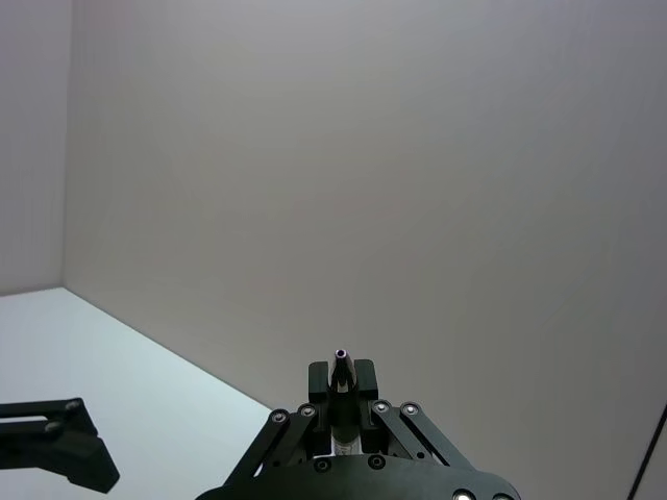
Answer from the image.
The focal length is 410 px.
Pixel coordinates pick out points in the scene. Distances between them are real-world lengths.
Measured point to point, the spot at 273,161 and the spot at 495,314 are 32.9cm apart.
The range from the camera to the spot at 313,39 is 48.9cm.
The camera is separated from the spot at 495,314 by 41.9cm.
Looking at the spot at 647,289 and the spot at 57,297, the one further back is the spot at 57,297.
